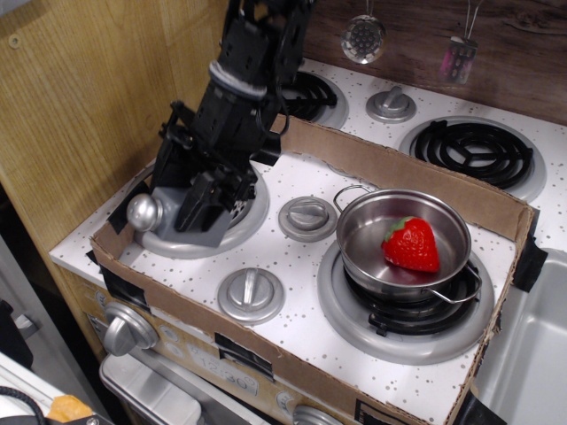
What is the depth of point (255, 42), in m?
0.325
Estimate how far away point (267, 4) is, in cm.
29.8
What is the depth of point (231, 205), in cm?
34.5
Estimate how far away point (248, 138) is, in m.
0.367
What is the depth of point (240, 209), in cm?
35.0
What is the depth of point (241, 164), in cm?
34.8
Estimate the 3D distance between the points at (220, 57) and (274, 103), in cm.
4.7
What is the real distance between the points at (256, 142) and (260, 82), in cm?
4.5
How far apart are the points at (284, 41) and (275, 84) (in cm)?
4.8
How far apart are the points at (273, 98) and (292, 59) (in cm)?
2.8
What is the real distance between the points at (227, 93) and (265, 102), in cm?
2.9
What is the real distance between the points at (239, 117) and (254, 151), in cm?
3.5
